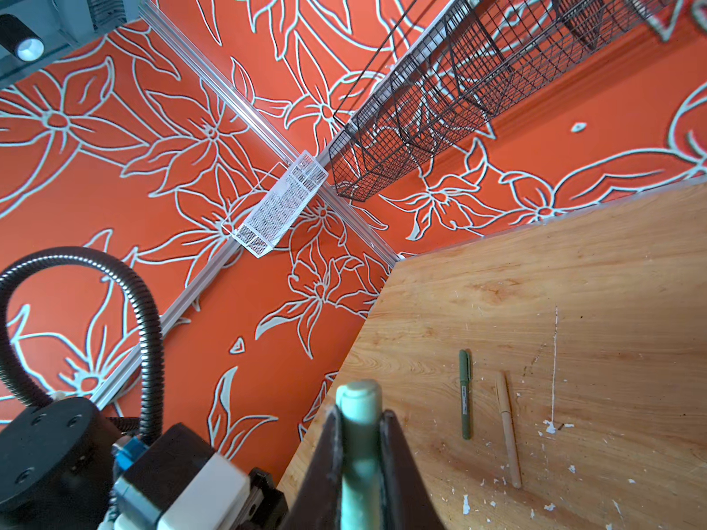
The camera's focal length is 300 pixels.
(1) Checking: how far is the spot at pixel column 343, row 225 from my camera right now? Round it. Write numbers in words.
Solution: ninety-seven centimetres
(2) I want to know how far the spot at pixel column 359, row 397 is from the camera. Round it. Write numbers in words.
Solution: nine centimetres
(3) How far is the spot at pixel column 265, row 38 from me, looking through this camera? Round it. Write numbers in words.
Solution: sixty-five centimetres
